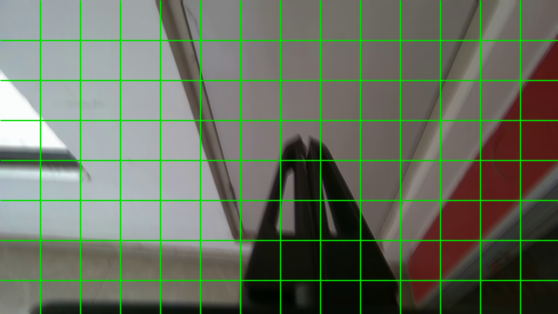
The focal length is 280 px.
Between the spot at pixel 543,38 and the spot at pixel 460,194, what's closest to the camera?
the spot at pixel 543,38
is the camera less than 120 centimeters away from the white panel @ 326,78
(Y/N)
Y
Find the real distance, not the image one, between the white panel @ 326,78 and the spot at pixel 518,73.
33.2 centimeters
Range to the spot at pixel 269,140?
71.4 centimeters
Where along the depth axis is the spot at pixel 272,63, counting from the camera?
55.9 centimeters
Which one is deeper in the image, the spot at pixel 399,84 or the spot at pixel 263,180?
the spot at pixel 263,180
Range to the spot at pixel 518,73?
49.3 centimeters
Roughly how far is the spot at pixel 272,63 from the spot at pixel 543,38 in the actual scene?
44.3 centimeters
